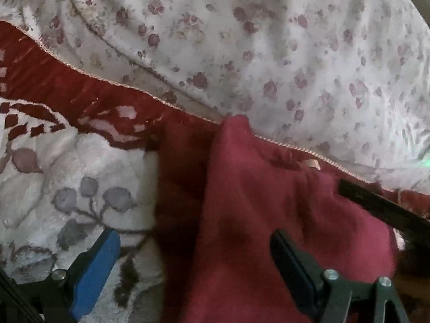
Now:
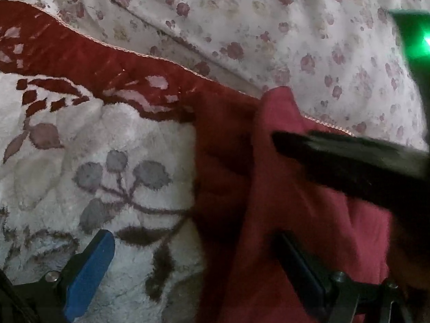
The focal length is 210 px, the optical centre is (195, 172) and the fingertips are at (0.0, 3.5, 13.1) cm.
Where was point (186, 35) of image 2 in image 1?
[155, 65]
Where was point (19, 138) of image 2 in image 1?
[2, 160]
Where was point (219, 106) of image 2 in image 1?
[182, 135]
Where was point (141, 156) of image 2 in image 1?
[110, 182]
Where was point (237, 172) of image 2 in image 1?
[195, 195]
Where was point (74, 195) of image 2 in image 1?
[52, 216]
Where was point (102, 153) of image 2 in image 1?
[76, 179]
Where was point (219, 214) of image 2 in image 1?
[176, 233]
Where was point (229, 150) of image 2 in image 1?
[188, 175]
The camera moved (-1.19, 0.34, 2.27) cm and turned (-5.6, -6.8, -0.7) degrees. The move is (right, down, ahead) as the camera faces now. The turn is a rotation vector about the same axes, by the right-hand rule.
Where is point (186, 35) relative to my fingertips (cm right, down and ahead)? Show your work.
Match in image 1: (155, 65)
Lens distortion: too large to triangulate
Depth: about 24.6 cm
Right of the camera: about -1.2 cm
Down from the camera: about -19.0 cm
From the fingertips = (right, down, depth) - fingertips = (-1.2, -19.0, 24.6) - (0.0, 3.5, 13.1) = (-1.2, -22.5, 11.5) cm
Would closing now pinch that exact spot? no
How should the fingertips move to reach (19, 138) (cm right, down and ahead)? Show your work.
Match in image 1: (2, 160)
Lens distortion: too large to triangulate
Depth: about 15.8 cm
Right of the camera: about -18.2 cm
Down from the camera: about -3.5 cm
From the fingertips = (right, down, depth) - fingertips = (-18.2, -3.5, 15.8) - (0.0, 3.5, 13.1) = (-18.2, -7.0, 2.7) cm
Would closing now pinch that exact spot? no
